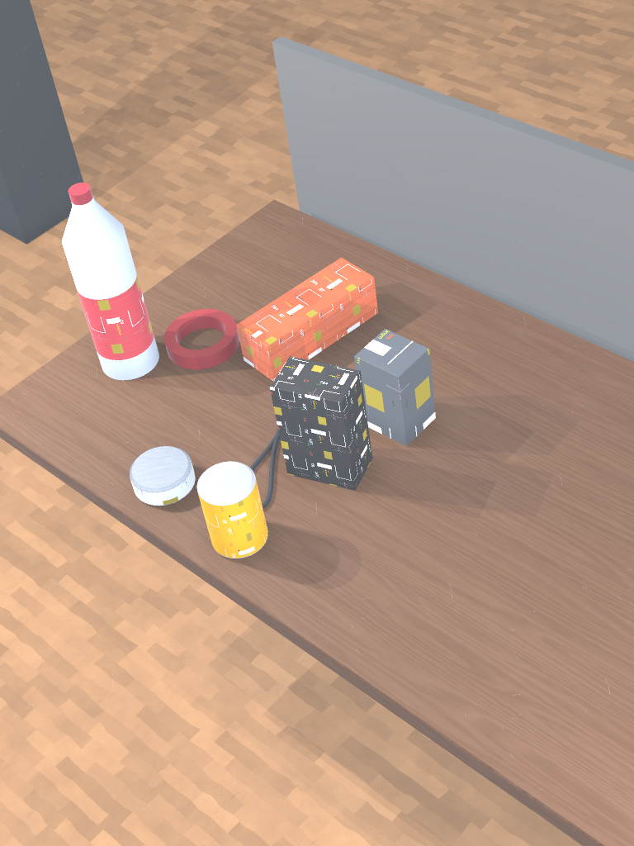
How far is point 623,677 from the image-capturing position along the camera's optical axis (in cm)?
151.2

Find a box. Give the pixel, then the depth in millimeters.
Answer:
(396,386), 1740 millimeters

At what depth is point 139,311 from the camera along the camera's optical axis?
1.92 meters

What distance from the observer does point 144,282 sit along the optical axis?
3.18 metres

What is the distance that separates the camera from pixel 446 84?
3.65 metres

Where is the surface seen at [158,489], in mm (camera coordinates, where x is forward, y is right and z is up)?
(1768, -210, -88)

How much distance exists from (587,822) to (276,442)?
0.68 meters

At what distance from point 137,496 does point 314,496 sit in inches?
9.48

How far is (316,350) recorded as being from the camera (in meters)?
1.97

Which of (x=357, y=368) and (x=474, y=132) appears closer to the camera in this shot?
(x=357, y=368)

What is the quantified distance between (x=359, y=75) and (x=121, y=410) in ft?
2.04

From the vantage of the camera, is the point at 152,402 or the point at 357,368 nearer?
the point at 357,368

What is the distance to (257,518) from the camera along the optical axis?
5.503 ft

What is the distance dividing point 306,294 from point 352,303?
2.69 inches

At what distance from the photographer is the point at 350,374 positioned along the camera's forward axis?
1688 millimetres

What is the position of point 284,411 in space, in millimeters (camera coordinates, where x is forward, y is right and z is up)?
(1712, -42, 15)

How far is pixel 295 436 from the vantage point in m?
1.74
